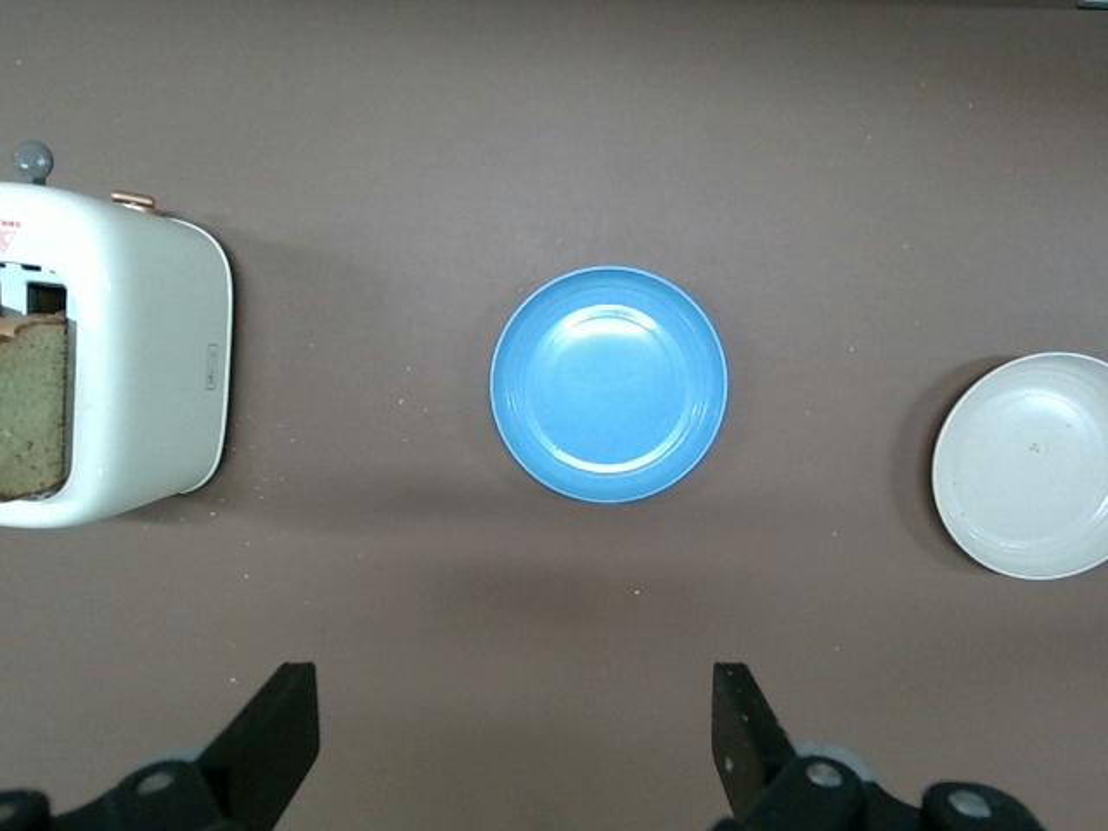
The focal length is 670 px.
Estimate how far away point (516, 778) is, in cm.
62.9
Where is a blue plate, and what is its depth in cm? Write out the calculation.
Pixel: (610, 385)
Opposite edges: (490, 385), (727, 385)
Size in pixels = 727 - 490 = 237 px
Actual size ≈ 19.9 cm
Depth = focal length · actual size / size in pixels = 670 · 19.9 / 237 = 56.3 cm
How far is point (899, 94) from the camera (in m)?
0.562
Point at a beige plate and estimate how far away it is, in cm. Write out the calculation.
Pixel: (1025, 463)
Opposite edges: (1019, 359), (1019, 577)
Size in pixels = 577 - 359 = 218 px
Actual size ≈ 19.2 cm
Depth = focal length · actual size / size in pixels = 670 · 19.2 / 218 = 59.0 cm
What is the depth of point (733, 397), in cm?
58.9
